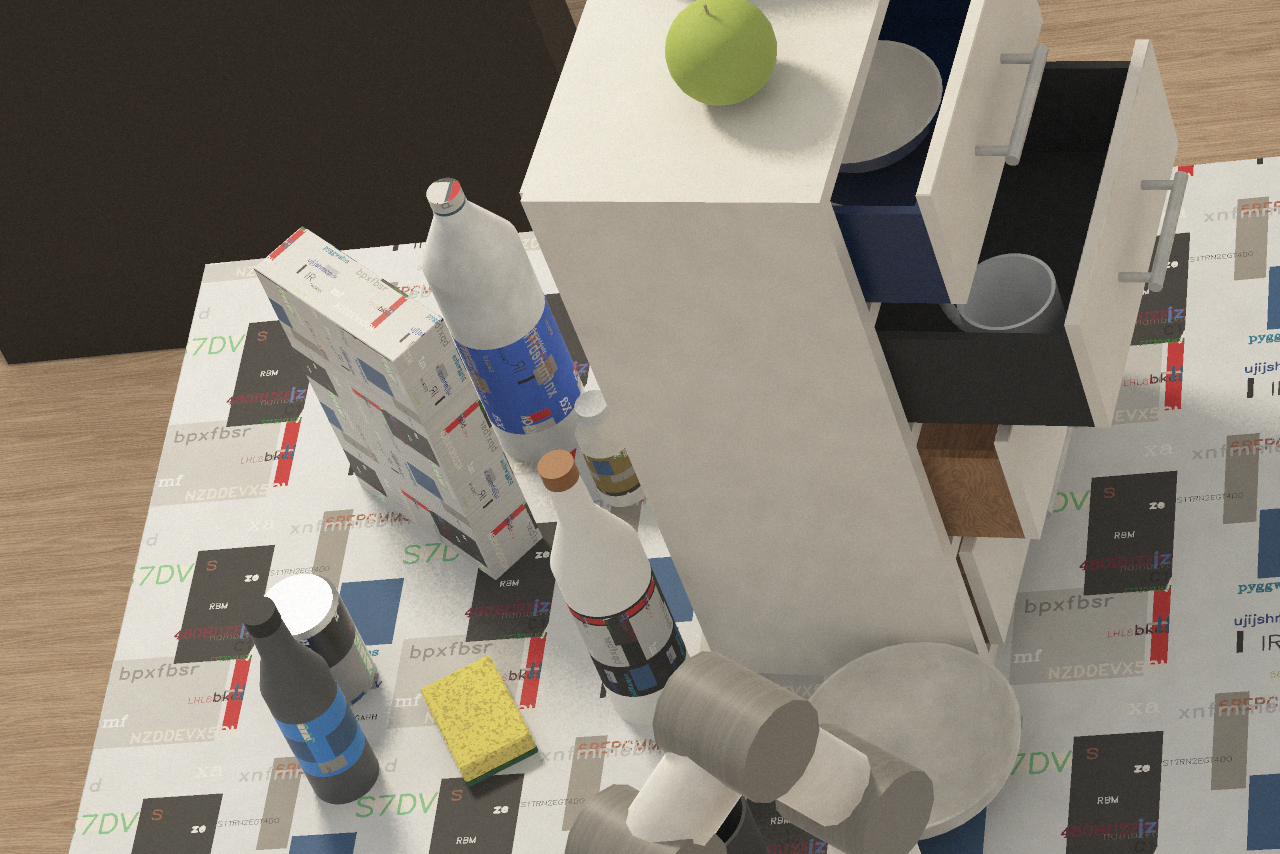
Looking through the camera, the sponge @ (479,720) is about 3.91 meters away.
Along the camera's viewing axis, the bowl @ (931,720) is 3.81 meters out.
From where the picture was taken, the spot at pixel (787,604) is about 3.81 meters away.
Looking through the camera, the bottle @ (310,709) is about 3.83 meters away.
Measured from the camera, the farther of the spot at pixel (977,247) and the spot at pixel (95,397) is the spot at pixel (95,397).
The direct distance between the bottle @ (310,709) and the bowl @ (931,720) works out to 0.51 meters.
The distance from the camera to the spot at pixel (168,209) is 5.21 meters.
